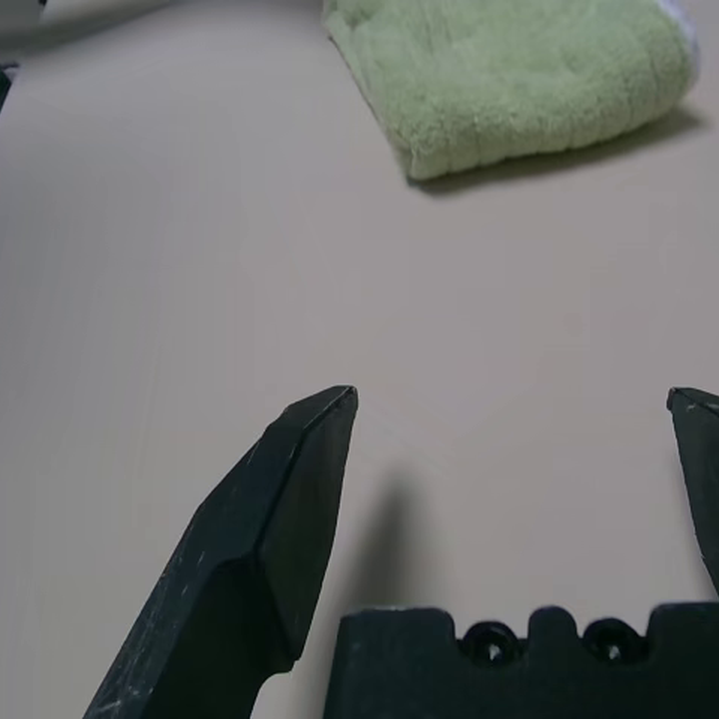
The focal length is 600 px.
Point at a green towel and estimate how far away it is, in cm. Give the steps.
Position in the image: (472, 83)
Opposite edges: (361, 89), (686, 89)
Size in the image = 686 − 361 = 325 px
Real size ≈ 13.1 cm
Depth = focal length × real size / size in the image = 600 × 13.1 / 325 = 24.2 cm
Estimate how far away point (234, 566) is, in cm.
7.5
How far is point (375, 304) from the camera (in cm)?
16.9
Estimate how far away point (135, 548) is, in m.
0.12
